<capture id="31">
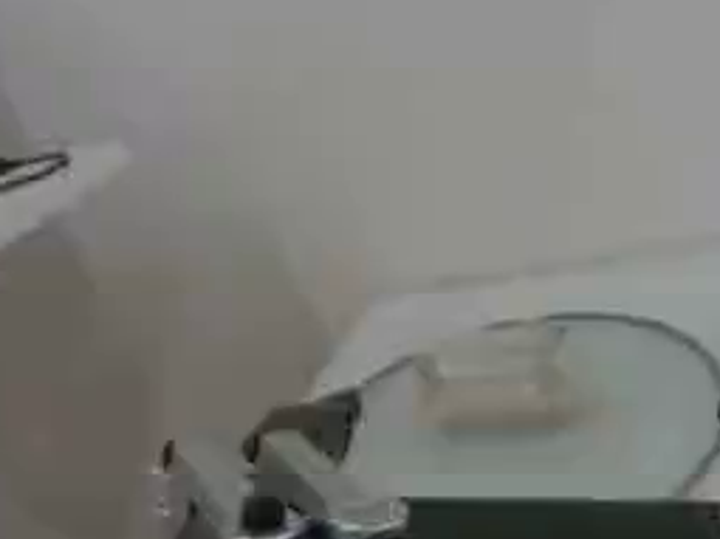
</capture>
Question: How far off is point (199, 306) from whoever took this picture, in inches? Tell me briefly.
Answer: Roughly 38 inches.

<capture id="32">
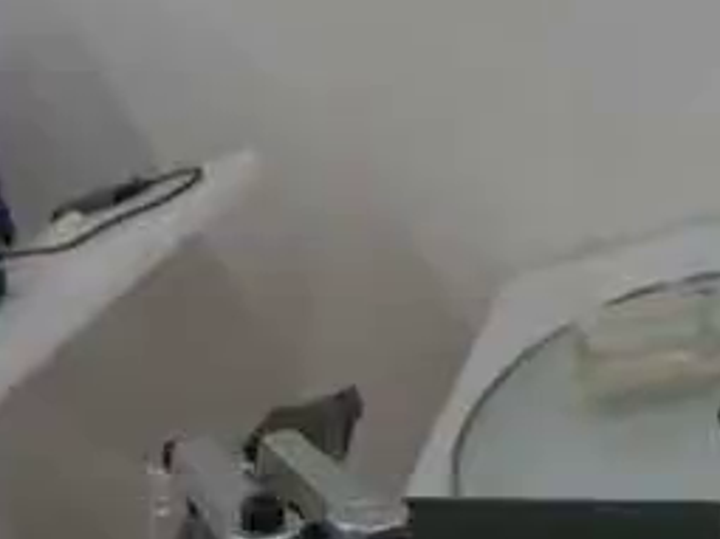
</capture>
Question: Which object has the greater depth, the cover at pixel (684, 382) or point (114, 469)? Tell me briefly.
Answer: Point (114, 469).

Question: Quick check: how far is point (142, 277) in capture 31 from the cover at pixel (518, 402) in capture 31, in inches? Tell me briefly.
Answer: approx 20 inches

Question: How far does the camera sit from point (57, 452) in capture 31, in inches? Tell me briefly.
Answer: Depth: 43 inches.

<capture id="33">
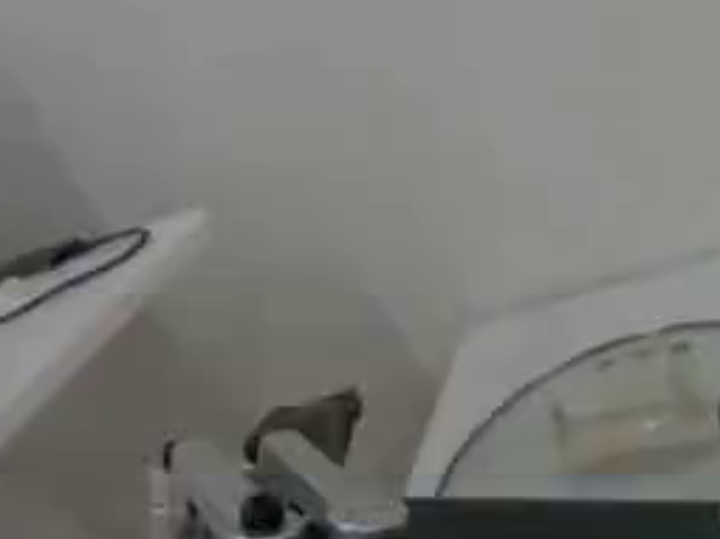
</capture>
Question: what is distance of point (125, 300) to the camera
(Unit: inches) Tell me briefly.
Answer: 25 inches from the camera.

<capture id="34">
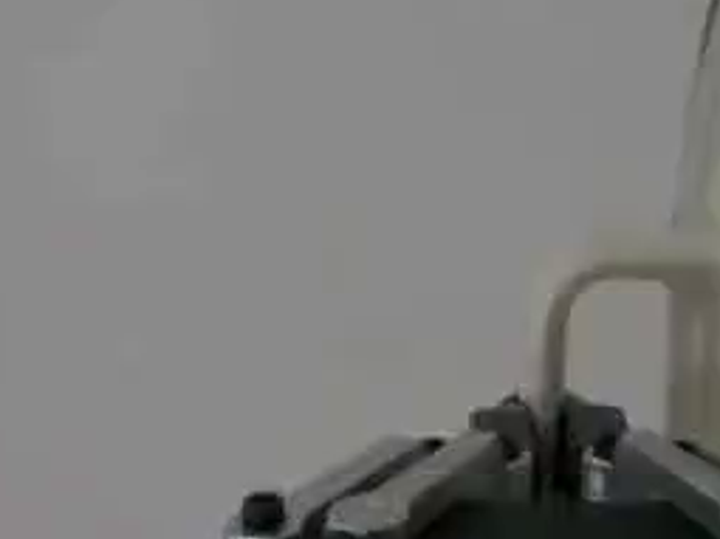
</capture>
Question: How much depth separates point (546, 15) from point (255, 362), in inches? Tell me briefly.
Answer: Looks like 4 inches.

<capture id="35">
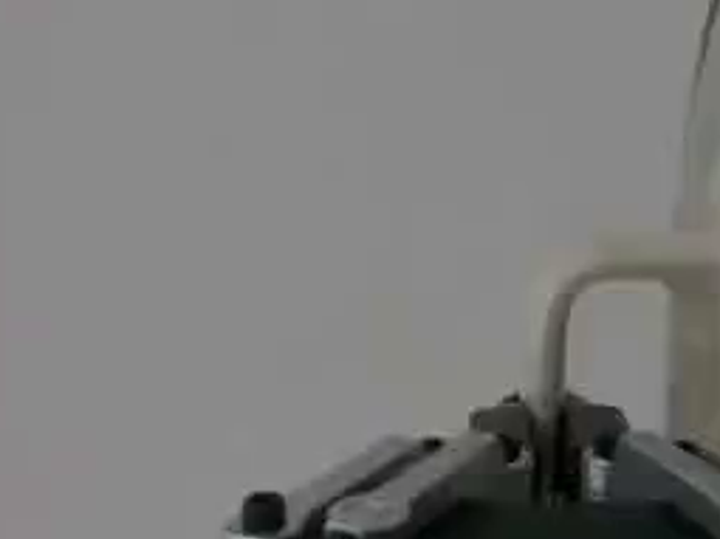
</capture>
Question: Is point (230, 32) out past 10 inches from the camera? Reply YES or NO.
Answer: YES

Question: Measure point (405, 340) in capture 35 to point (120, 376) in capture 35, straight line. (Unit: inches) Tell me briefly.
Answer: Roughly 6 inches.

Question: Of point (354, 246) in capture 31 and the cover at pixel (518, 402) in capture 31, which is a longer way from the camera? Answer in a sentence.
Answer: It's point (354, 246) in capture 31.

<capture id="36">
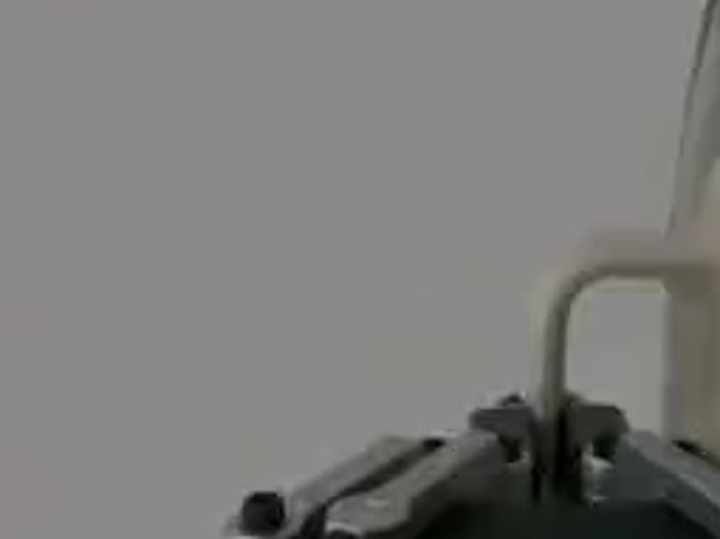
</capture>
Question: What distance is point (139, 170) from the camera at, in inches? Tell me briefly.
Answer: Maybe 20 inches.

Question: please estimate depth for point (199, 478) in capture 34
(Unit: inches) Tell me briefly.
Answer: Somewhere near 24 inches.

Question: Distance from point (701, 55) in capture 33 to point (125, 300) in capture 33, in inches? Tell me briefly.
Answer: Close to 18 inches.

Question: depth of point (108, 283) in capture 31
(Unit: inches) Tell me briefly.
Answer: Roughly 39 inches.

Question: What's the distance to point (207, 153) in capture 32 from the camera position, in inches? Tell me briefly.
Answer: Depth: 37 inches.

